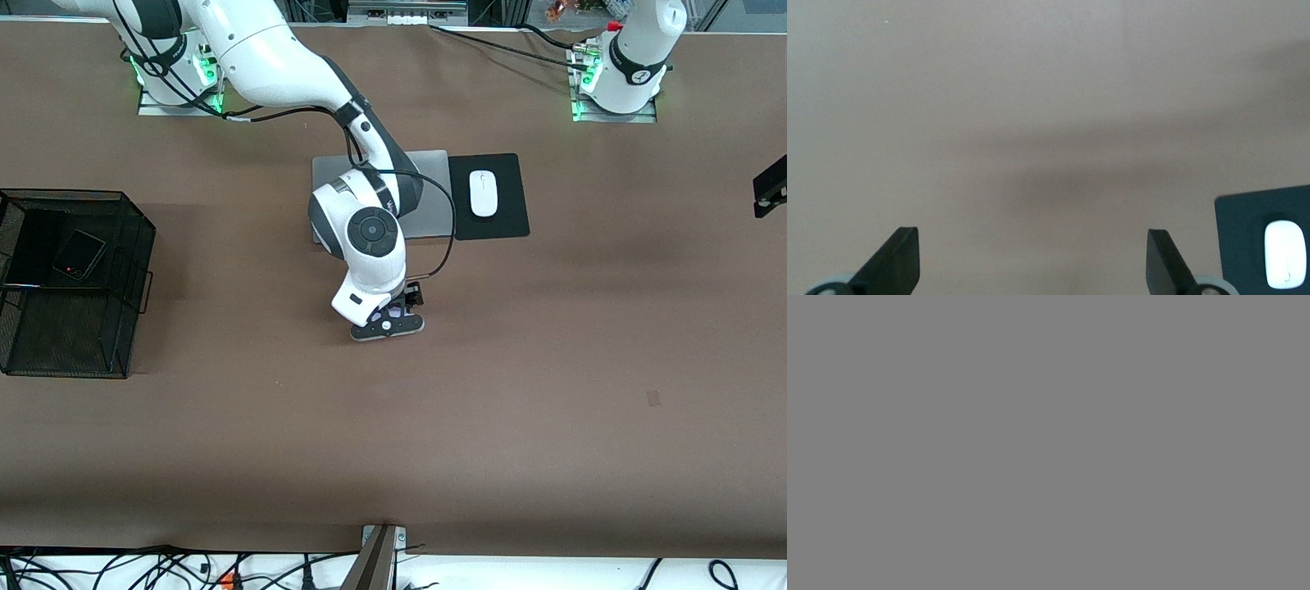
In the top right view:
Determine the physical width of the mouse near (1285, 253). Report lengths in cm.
The mouse near (1285, 253) measures 6.3 centimetres across.
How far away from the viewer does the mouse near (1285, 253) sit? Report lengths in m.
The mouse near (1285, 253) has a depth from the camera of 0.600 metres.
